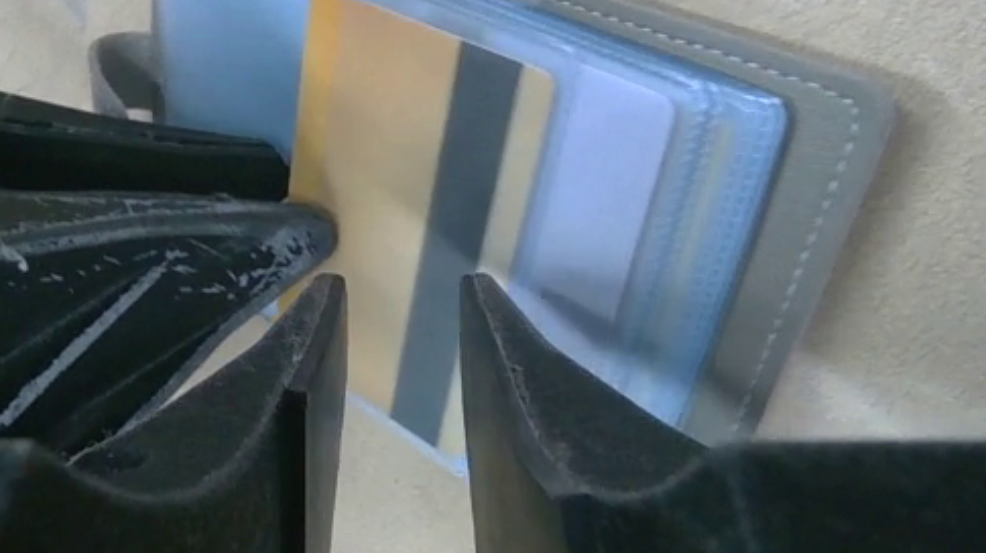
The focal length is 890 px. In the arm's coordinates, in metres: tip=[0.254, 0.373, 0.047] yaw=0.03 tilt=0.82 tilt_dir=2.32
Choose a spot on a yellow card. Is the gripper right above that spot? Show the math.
Yellow card: at (421, 108)
Spot straight below the gripper: (475, 248)
Gap right in the picture ≈ -0.011 m
Gap up in the picture ≈ 0.025 m
Picture right, in the arm's axes = (cos(yaw), sin(yaw)) = (cos(0.03), sin(0.03)) = (1.000, 0.030)
Picture up, in the arm's axes = (-sin(yaw), cos(yaw)) = (-0.030, 1.000)
Move = gap right × picture right + gap up × picture up = -0.011 × (1.000, 0.030) + 0.025 × (-0.030, 1.000) = (-0.012, 0.025) m
New position = tip + move = (0.254, 0.373) + (-0.012, 0.025) = (0.242, 0.398) m
Length of the move = √((-0.012)² + 0.025²) = 0.028 m
Lined up (within 0.02 m)? 0.028 ≥ 0.02, so no
